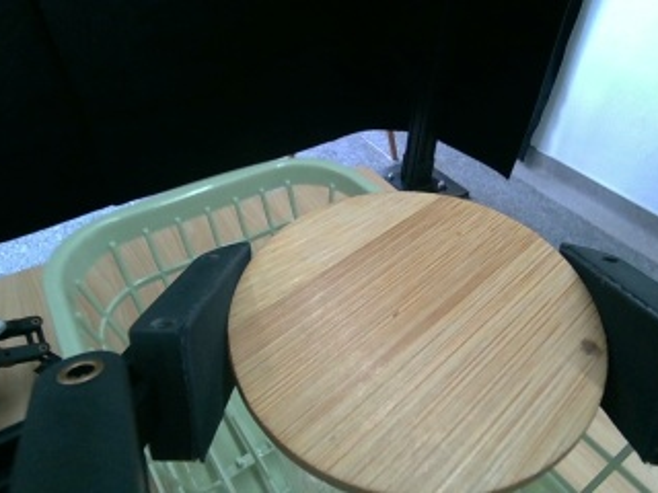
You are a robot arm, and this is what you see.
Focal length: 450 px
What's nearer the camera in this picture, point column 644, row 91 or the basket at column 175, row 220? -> the basket at column 175, row 220
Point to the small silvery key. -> I can't answer that: there isn't a small silvery key in the photo.
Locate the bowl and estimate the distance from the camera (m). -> I can't spot any bowl.
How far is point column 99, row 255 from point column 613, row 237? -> approximately 1.71 meters
